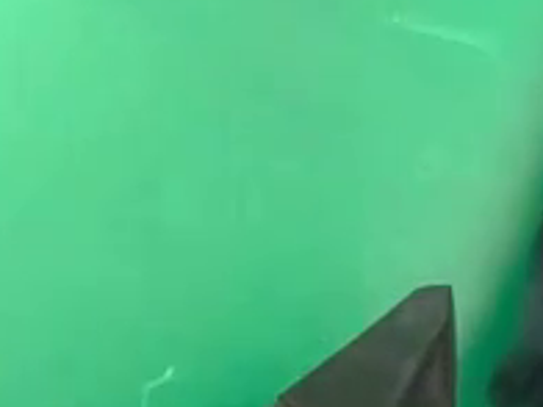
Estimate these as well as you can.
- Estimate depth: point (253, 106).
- Its depth is about 14.8 centimetres.
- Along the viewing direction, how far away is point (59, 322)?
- It's roughly 14.0 centimetres from the lens.
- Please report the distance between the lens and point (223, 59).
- Looks like 15.0 centimetres.
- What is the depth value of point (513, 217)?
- 14.4 centimetres or so.
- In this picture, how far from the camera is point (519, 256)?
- The camera is 14.1 centimetres from point (519, 256).
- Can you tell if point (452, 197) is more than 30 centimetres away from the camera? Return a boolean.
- False
